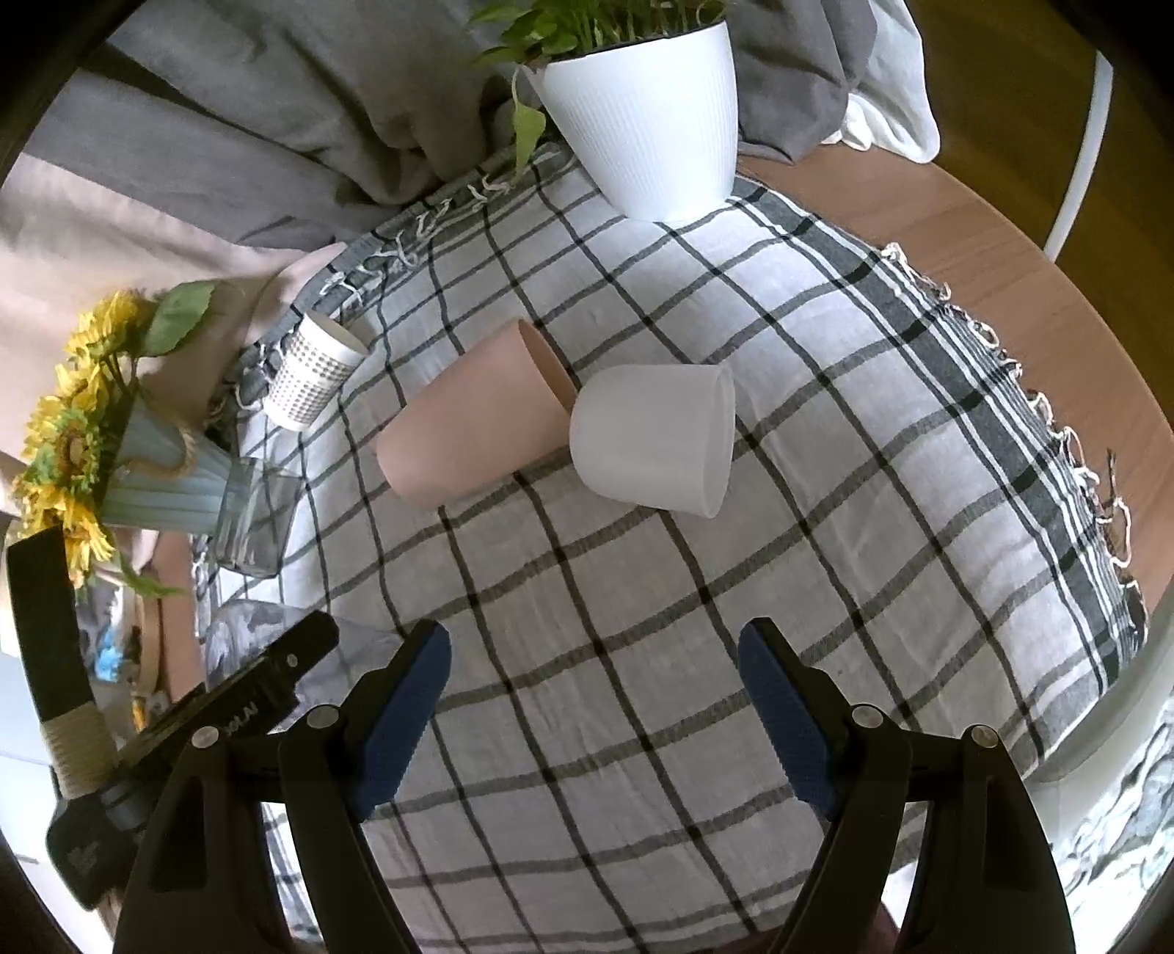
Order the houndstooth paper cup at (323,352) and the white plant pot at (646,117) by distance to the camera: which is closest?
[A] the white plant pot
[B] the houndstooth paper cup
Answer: [A]
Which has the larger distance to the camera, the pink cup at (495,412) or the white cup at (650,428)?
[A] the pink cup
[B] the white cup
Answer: [A]
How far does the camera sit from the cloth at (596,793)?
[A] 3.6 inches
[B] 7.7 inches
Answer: [B]
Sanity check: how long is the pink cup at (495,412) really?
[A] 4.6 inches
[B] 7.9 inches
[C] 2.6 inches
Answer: [A]
